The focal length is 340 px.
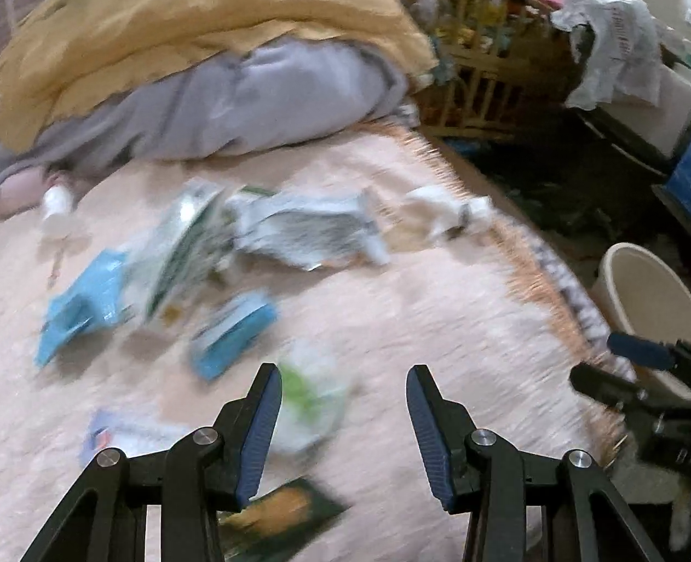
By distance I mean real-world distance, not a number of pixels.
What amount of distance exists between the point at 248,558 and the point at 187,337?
175 mm

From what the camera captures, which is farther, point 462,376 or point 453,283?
point 453,283

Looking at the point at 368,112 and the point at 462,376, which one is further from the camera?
the point at 368,112

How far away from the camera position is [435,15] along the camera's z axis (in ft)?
2.337

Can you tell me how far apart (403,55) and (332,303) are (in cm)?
35.7

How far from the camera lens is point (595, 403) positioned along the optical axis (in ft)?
0.675

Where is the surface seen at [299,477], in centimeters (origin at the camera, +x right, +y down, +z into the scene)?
(-2.6, 11.4, 17.1)

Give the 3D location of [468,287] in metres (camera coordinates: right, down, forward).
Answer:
(0.107, 0.005, 0.280)

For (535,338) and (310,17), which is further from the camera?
(310,17)

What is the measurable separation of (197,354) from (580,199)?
1.562 meters

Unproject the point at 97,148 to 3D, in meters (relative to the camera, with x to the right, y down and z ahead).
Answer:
(-0.334, -0.183, 0.338)

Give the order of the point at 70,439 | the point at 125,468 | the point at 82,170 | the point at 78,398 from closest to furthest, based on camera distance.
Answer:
1. the point at 125,468
2. the point at 70,439
3. the point at 78,398
4. the point at 82,170

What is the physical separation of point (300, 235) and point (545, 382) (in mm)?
232

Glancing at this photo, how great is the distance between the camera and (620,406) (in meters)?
0.120

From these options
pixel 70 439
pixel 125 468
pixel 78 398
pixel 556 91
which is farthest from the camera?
pixel 556 91

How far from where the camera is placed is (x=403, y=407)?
0.208 m

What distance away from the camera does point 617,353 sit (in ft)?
0.616

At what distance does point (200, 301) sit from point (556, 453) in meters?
0.307

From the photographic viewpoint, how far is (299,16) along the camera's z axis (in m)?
0.316

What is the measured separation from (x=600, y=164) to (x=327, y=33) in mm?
1386

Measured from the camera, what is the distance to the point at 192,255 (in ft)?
0.751

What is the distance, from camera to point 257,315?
9.10 inches

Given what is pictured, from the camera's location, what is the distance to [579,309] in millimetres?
255
